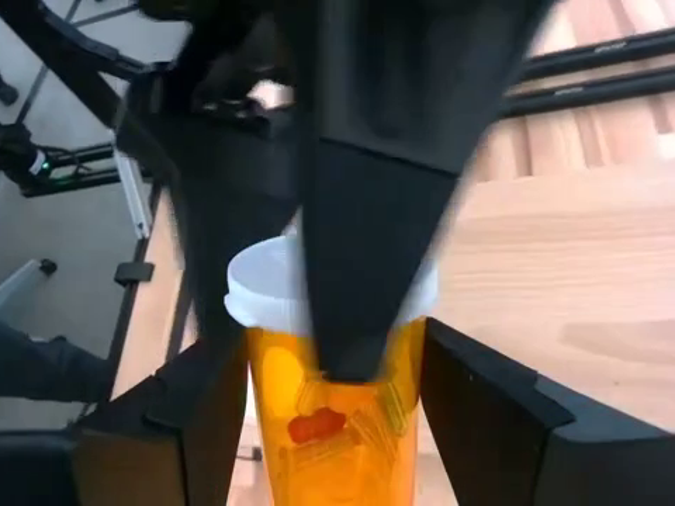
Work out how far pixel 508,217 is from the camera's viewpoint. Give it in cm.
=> 34.5 cm.
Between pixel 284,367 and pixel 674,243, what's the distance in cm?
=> 31.7 cm.
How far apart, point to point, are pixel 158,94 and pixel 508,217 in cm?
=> 27.7 cm.
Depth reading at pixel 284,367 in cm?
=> 8.7 cm.
